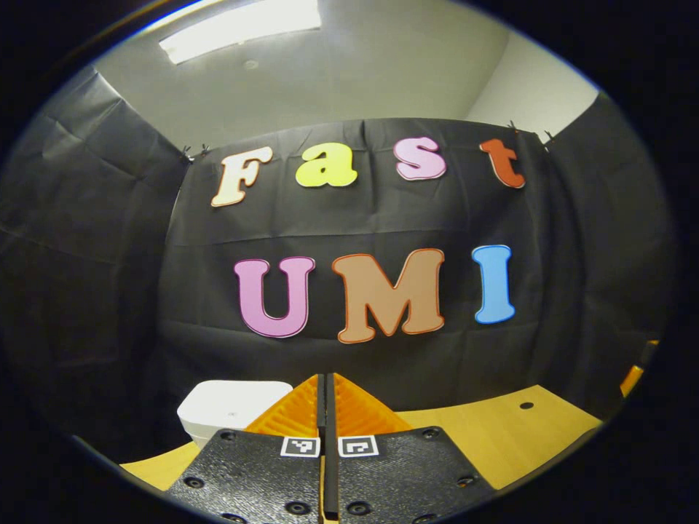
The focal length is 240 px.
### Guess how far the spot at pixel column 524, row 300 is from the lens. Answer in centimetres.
Approximately 57 centimetres.

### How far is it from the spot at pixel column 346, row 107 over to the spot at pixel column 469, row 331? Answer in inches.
Approximately 84 inches.

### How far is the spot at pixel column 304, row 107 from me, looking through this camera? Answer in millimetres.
Approximately 1606 millimetres.

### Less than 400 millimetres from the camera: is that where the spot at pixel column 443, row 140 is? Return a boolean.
False

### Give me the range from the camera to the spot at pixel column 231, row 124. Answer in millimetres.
Approximately 1540 millimetres.

